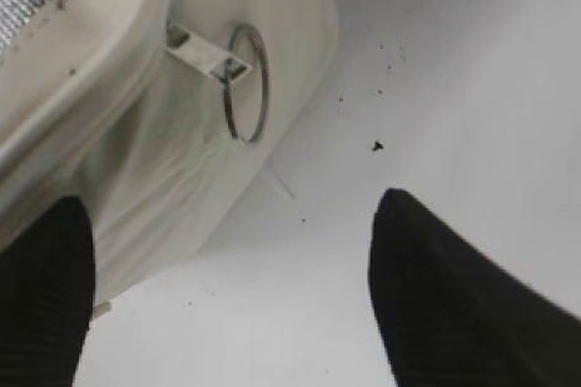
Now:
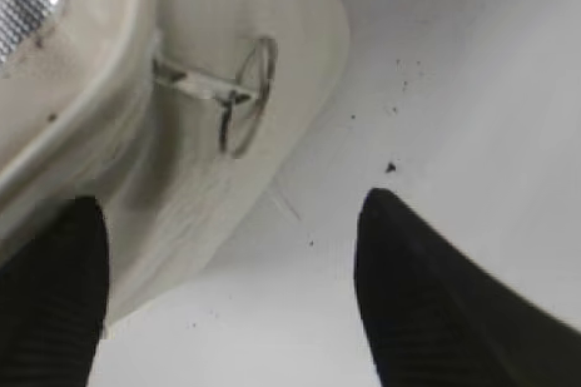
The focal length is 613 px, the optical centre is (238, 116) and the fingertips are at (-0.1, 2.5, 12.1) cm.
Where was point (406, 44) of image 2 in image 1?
[389, 32]
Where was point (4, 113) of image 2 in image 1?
[27, 69]
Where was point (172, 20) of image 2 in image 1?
out of view
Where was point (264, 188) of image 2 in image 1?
[260, 168]
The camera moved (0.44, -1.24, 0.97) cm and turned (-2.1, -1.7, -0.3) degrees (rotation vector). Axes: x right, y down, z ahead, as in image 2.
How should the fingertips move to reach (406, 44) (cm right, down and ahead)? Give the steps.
Same point in image 1: (389, 32)
Lens distortion: small
With the camera's turn undone = (389, 32) rotated by (2.1, 1.7, 0.3) degrees = (410, 9)
Shift in y = 9 - 44 = -35 px
Pixels from centre = 9 - 116 = -107 px
Depth = (focal length · move down - pixels from centre · move ahead) / shift = (613 · (-1.24) - (-107) · 0.97) / (-35) = (-760.12 - (-103.79)) / (-35) = -656.33 / (-35) = 18.8 cm
Right of the camera = (x - centre x) · depth / focal length = (406 - 238) · 18.8 / 613 = 5.2 cm
Down from the camera = (y - centre y) · depth / focal length = (44 - 116) · 18.8 / 613 = -2.2 cm
Offset = (right, down, depth) - fingertips = (5.2, -2.2, 18.8) - (-0.1, 2.5, 12.1) = (5.3, -4.7, 6.7) cm
Would the fingertips close on that exact spot? no
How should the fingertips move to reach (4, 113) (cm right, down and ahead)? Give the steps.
Same point in image 1: (27, 69)
Lens distortion: small
With the camera's turn undone = (27, 69) rotated by (2.1, 1.7, 0.3) degrees = (47, 46)
Shift in y = 46 - 113 = -67 px
Pixels from centre = 46 - 116 = -70 px
Depth = (focal length · move down - pixels from centre · move ahead) / shift = (613 · (-1.24) - (-70) · 0.97) / (-67) = (-760.12 - (-67.9)) / (-67) = -692.22 / (-67) = 10.3 cm
Right of the camera = (x - centre x) · depth / focal length = (4 - 238) · 10.3 / 613 = -3.9 cm
Down from the camera = (y - centre y) · depth / focal length = (113 - 116) · 10.3 / 613 = -0.1 cm
Offset = (right, down, depth) - fingertips = (-3.9, -0.1, 10.3) - (-0.1, 2.5, 12.1) = (-3.8, -2.6, -1.8) cm
Would the fingertips close on that exact spot? no
